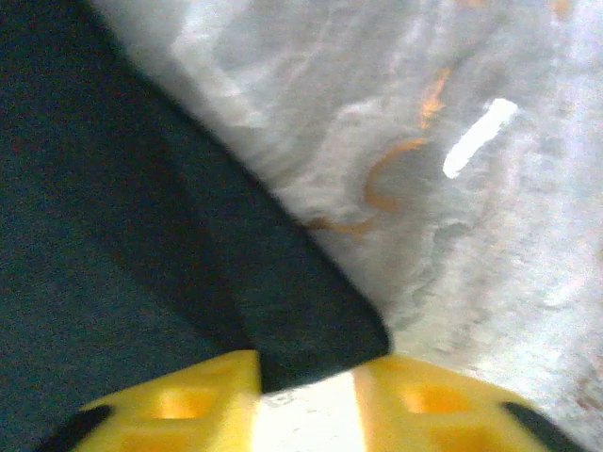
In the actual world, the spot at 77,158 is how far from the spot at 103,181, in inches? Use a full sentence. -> The spot at 77,158 and the spot at 103,181 sit about 0.2 in from each other.
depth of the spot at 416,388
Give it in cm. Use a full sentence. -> The distance between the lens and the spot at 416,388 is 7.1 cm.
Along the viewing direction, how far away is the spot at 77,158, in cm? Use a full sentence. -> The z-distance from the camera to the spot at 77,158 is 6.9 cm.
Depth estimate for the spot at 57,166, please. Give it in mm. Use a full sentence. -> The range from the camera to the spot at 57,166 is 70 mm.
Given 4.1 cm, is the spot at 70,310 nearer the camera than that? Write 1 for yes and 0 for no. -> 0
